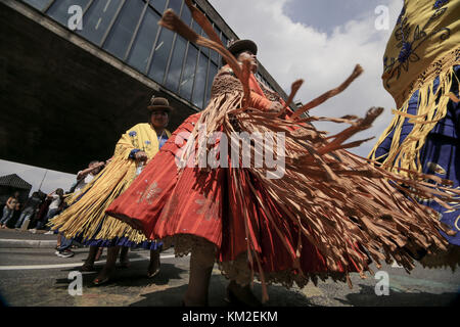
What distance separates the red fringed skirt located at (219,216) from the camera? Approximately 1.12 m
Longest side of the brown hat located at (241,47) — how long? Approximately 0.26 m
